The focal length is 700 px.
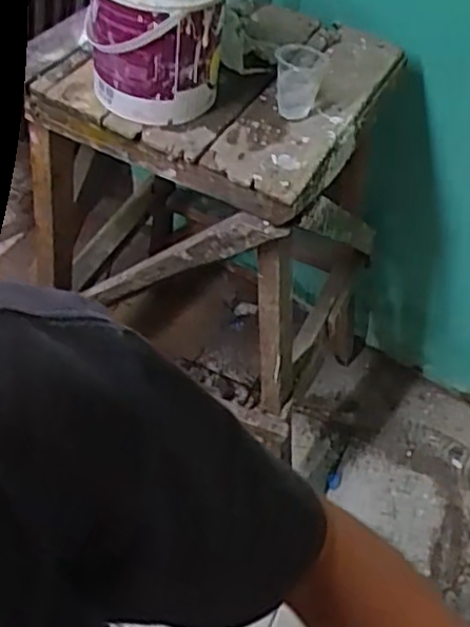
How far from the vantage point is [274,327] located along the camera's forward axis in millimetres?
1141

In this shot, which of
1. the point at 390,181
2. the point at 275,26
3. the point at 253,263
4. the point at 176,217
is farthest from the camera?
the point at 253,263

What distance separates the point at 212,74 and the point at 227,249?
0.248 metres

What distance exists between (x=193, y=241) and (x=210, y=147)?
15.2cm

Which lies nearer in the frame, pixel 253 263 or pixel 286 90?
pixel 286 90

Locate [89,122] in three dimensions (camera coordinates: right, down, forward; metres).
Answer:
(-0.209, -0.273, 0.993)

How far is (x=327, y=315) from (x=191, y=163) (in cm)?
56.2

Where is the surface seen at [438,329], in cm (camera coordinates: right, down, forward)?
(49.2, 3.8, 167.3)

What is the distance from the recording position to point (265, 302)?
109.6 cm

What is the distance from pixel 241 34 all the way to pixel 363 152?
11.06 inches

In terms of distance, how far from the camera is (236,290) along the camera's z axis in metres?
2.013

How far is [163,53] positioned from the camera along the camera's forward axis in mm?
881

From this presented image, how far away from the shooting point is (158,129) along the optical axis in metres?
0.946

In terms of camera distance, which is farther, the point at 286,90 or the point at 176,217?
the point at 176,217

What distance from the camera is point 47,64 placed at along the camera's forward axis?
3.370 feet

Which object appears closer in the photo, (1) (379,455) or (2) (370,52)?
(2) (370,52)

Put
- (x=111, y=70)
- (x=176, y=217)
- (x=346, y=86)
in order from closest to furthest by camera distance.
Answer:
(x=111, y=70)
(x=346, y=86)
(x=176, y=217)

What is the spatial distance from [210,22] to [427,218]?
2.612ft

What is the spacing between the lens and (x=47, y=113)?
1.029 m

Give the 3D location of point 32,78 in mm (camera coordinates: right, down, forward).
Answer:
(-293, -340, 1001)

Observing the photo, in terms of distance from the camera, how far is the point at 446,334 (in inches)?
65.71

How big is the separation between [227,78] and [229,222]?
9.91 inches

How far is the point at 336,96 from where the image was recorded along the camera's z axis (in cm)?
104.8
